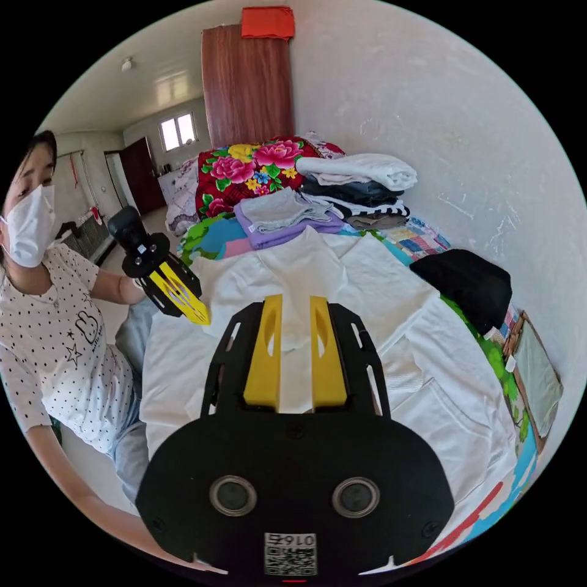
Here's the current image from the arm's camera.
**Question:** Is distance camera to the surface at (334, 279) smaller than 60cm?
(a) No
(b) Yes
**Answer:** (b) Yes

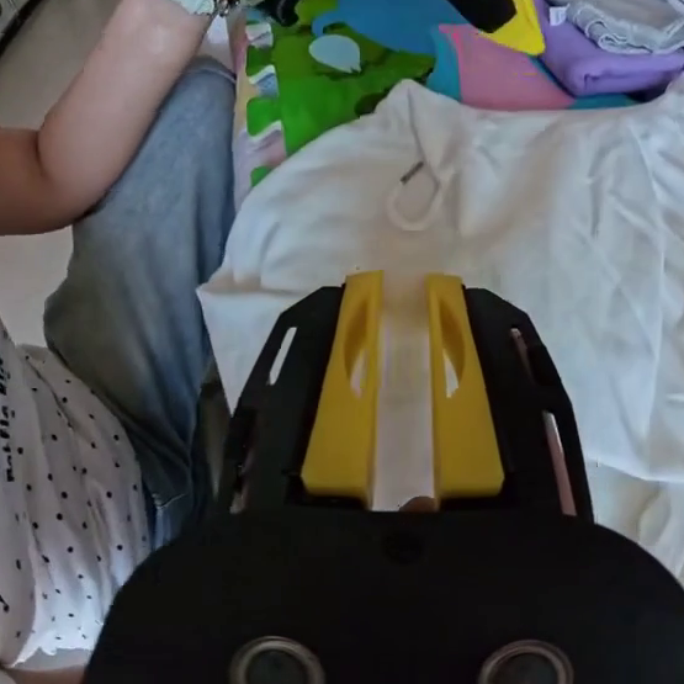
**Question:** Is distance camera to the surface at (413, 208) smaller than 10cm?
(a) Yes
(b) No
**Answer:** (b) No

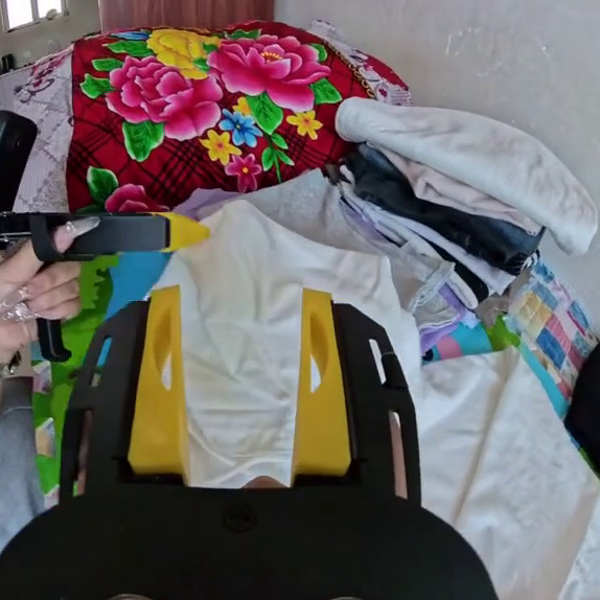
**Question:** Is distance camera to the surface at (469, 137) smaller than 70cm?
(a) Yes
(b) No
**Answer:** (a) Yes

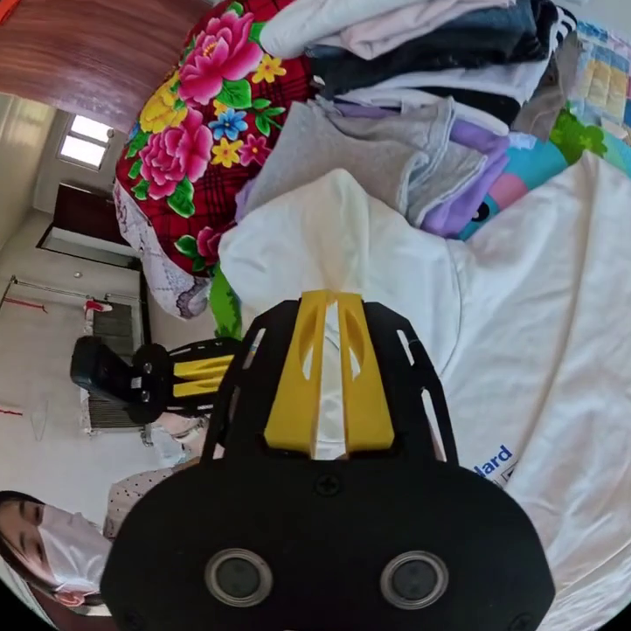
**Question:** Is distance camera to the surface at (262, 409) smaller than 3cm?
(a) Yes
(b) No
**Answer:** (b) No

